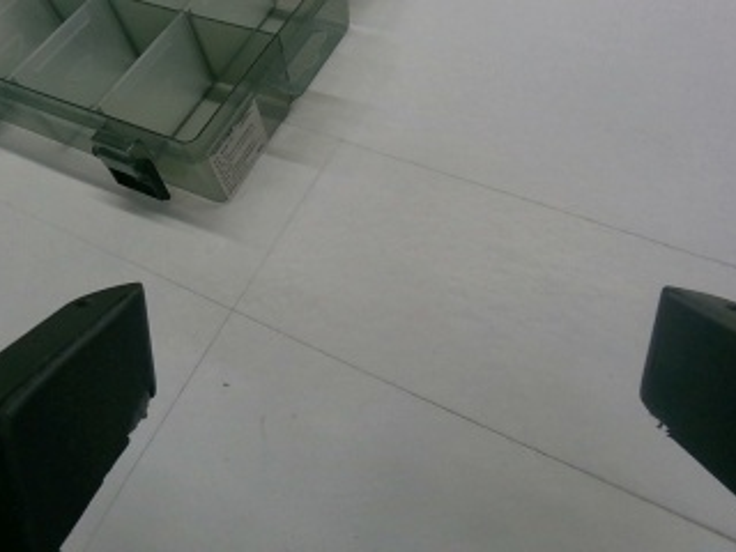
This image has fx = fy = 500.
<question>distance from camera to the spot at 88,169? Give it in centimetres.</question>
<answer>about 23.2 cm</answer>
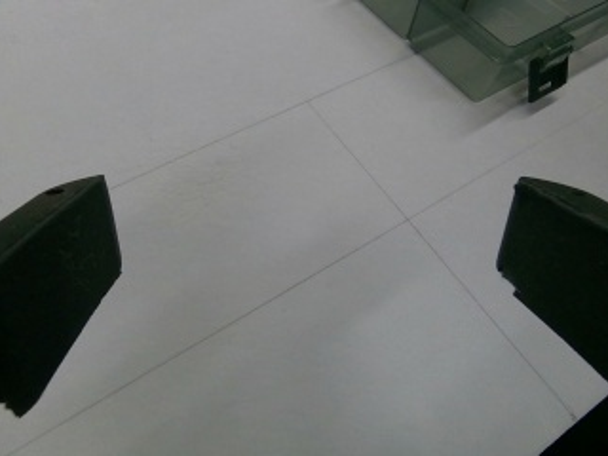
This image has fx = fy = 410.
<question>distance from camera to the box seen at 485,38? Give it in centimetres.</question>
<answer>about 21.8 cm</answer>
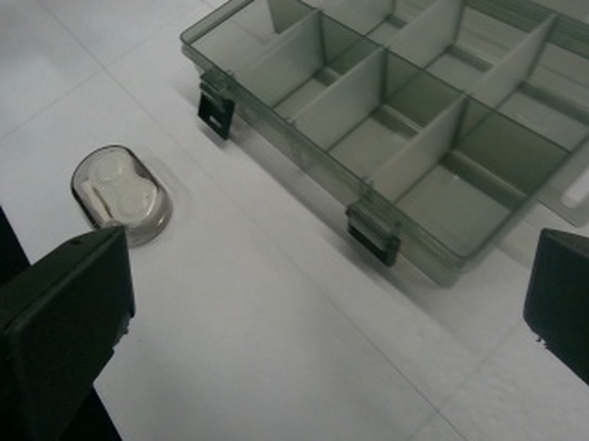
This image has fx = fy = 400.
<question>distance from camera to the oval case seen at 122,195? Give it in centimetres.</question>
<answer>about 21.3 cm</answer>
